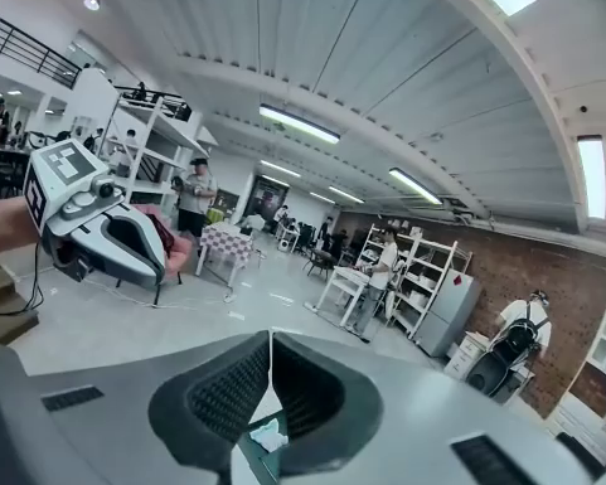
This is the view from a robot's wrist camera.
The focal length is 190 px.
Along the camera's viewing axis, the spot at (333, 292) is 5540 millimeters out.
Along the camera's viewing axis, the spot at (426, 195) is 3906 millimeters out.
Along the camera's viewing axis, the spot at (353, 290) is 3728 millimeters out.
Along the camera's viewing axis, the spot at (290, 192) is 7075 millimeters out.
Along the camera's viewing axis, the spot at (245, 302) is 3068 millimeters out.
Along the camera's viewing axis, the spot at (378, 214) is 7540 millimeters out.
